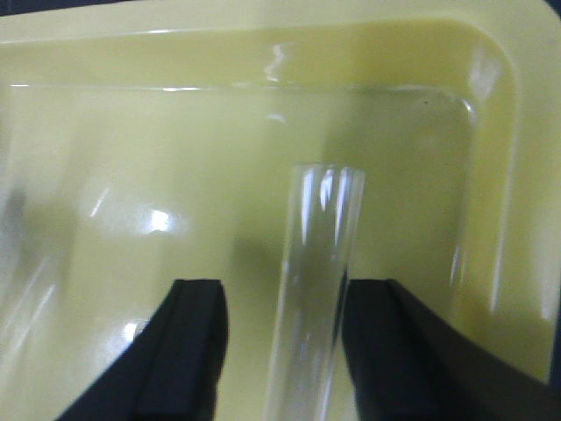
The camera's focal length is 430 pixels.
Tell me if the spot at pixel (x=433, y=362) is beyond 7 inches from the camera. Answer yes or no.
no

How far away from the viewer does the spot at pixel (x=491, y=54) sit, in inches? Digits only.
4.5

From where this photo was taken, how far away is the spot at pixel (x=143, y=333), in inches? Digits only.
3.4

